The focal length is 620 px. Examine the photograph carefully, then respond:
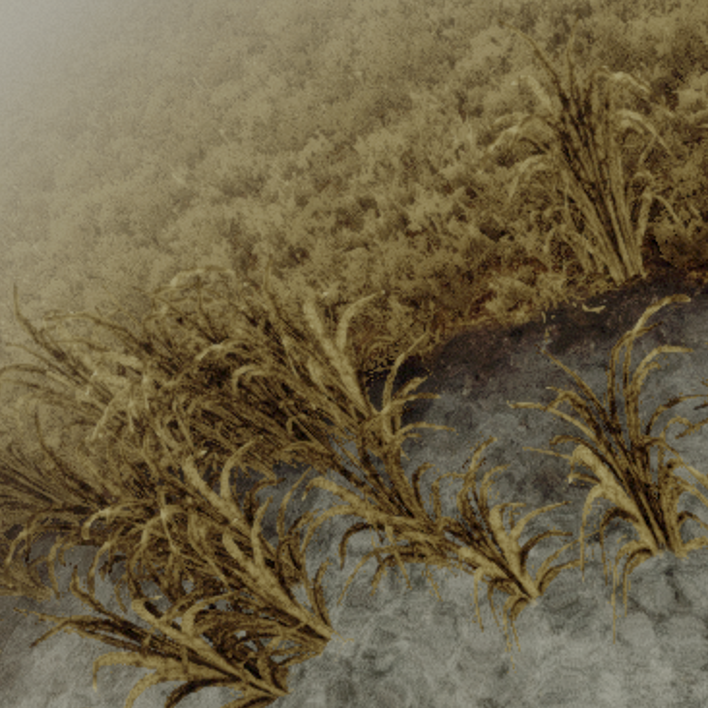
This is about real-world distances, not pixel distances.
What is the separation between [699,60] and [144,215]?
20.8 ft

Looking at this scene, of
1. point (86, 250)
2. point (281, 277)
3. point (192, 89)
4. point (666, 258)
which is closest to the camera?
point (666, 258)

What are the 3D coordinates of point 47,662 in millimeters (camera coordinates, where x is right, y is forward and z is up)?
(-2391, 4749, -2367)

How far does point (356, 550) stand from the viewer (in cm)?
417

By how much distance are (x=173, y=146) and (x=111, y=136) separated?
3175 mm

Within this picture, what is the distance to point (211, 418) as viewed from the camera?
4.23 meters

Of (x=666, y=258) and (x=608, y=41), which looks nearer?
(x=666, y=258)

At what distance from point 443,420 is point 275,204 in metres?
3.47

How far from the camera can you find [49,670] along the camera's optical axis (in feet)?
15.4

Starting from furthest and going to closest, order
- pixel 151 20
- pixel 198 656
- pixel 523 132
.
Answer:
pixel 151 20, pixel 523 132, pixel 198 656

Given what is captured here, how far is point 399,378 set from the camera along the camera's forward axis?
15.7 ft

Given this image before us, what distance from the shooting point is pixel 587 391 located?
7.68 feet

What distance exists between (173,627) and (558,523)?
215cm

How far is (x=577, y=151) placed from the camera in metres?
3.58

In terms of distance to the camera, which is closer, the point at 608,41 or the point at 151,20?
the point at 608,41

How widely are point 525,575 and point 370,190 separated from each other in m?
3.85

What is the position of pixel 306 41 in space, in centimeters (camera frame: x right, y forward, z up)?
(-76, 917, 486)

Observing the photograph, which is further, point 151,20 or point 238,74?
point 151,20

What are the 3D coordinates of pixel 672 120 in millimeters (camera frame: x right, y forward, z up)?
(2318, 4788, 1752)

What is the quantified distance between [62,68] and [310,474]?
71.5ft

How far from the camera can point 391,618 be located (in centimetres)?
384

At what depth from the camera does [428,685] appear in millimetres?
3555

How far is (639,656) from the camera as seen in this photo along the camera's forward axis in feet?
10.7
